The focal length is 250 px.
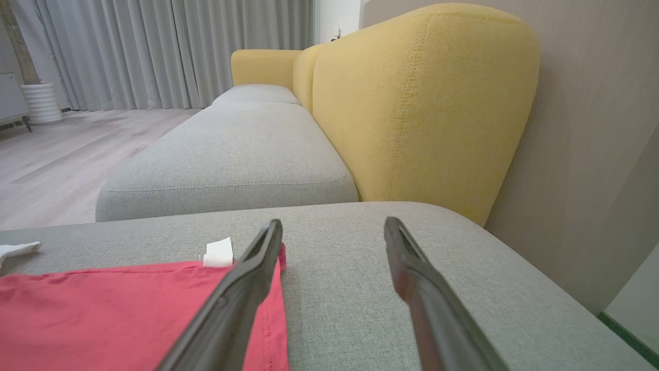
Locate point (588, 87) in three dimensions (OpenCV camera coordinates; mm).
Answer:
(450, -206, 416)

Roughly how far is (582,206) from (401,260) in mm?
561

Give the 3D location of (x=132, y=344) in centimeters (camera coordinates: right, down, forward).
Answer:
(-13.5, 9.5, 16.8)

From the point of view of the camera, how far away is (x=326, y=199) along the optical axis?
56.3cm

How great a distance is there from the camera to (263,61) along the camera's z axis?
2450 mm

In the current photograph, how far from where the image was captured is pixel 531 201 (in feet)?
1.751

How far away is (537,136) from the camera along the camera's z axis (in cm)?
51.2

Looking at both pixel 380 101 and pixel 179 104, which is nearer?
pixel 380 101

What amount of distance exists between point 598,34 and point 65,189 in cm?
191.4

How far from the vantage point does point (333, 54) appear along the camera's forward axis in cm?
93.3

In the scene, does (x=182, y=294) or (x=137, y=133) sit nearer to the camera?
(x=182, y=294)

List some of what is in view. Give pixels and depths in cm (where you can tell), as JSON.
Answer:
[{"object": "red hem", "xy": [128, 309], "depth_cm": 19.2}, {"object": "white tag", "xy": [218, 253], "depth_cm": 25.8}, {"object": "white planter", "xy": [44, 103]}, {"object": "yellow backrest", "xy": [422, 103], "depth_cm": 44.8}]

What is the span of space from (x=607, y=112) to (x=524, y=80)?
0.456 feet

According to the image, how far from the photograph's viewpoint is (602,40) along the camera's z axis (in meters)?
0.386

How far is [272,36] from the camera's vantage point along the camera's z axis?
3.019 metres

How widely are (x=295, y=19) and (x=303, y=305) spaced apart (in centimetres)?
363.3

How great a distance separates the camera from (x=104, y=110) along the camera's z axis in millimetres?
2952

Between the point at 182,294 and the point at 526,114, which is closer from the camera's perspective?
the point at 182,294
